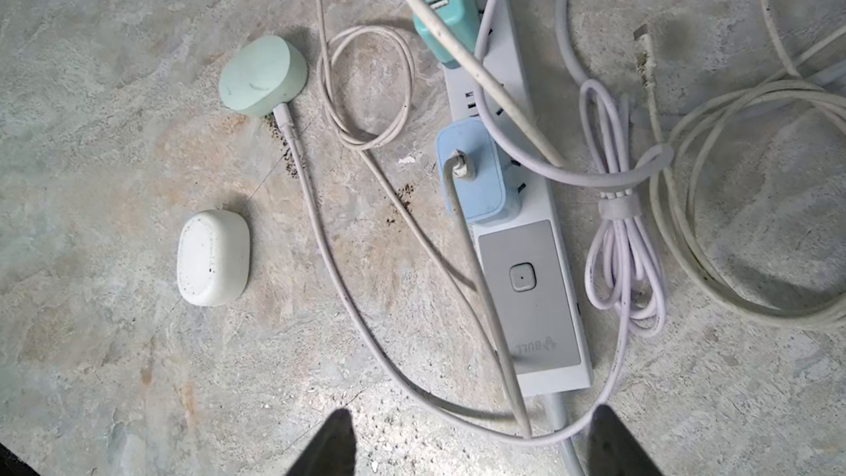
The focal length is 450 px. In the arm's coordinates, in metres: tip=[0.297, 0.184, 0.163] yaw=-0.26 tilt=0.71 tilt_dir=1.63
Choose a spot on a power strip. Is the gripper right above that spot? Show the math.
Power strip: at (517, 245)
Spot straight below the gripper: (533, 346)
Gap right in the image ≈ -0.006 m
Gap up in the image ≈ 0.045 m
Image right, in the arm's axes = (cos(yaw), sin(yaw)) = (cos(-0.26), sin(-0.26)) = (0.966, -0.257)
Image up, in the arm's axes = (-sin(yaw), cos(yaw)) = (0.257, 0.966)
Move = gap right · image right + gap up · image up = -0.006 · (0.966, -0.257) + 0.045 · (0.257, 0.966) = (0.006, 0.045) m
Goal = tip + move = (0.297, 0.184) + (0.006, 0.045) = (0.303, 0.229) m
Distance to move = √(0.006² + 0.045²) = 0.045 m
Lined up (within 0.02 m)? 0.045 ≥ 0.02, so no
